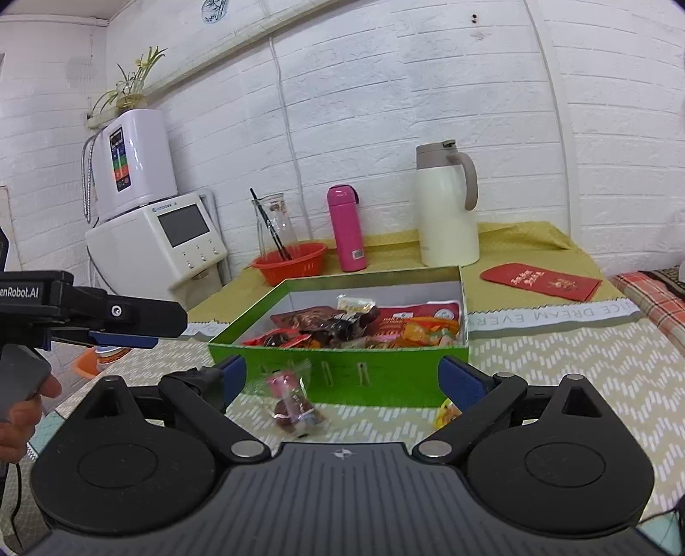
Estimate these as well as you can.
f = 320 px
<question>If you stretched a string from the surface at (475, 66) straight to the surface at (445, 402), how long would it be? Tell me briefly.</question>
<answer>Around 70.2 cm.</answer>
<question>Q: distance between the surface at (221, 16) and the surface at (395, 306)? Tell me briefly.</question>
<answer>96.0 cm or so.</answer>
<question>What's the distance to the surface at (152, 189) from the camera position? Tell me briefly.</question>
<answer>72.8 cm or so.</answer>
